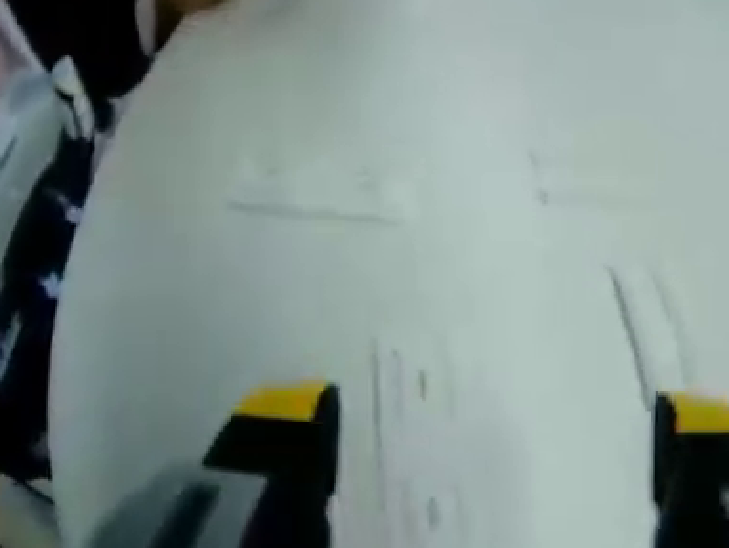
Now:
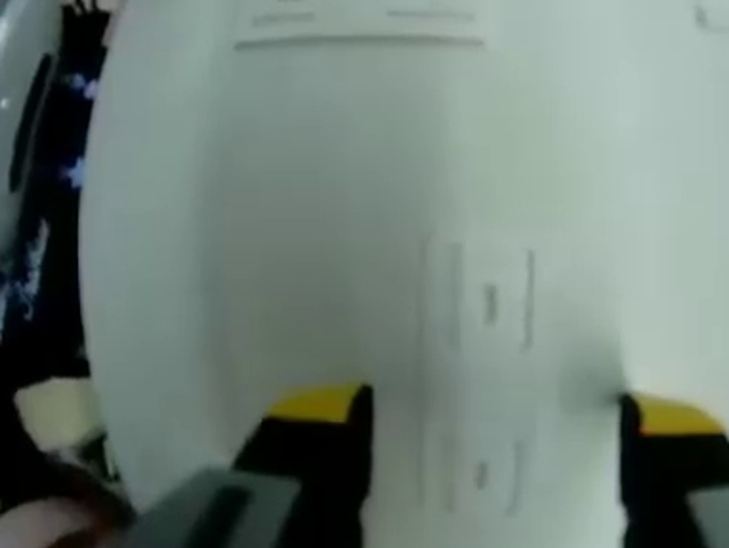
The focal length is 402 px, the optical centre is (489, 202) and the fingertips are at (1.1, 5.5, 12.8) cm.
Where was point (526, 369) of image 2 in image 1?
[456, 433]
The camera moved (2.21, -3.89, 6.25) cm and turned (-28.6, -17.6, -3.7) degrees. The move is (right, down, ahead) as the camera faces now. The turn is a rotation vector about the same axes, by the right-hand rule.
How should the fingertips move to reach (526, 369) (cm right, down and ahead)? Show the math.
Match in image 1: (456, 433)
Lens distortion: too large to triangulate
Estimated depth ≈ 11.8 cm
Right of the camera ≈ 1.2 cm
Down from the camera ≈ 5.2 cm
Offset = (right, down, depth) - fingertips = (1.2, 5.2, 11.8) - (1.1, 5.5, 12.8) = (0.1, -0.3, -1.0) cm
Between the fingers? yes
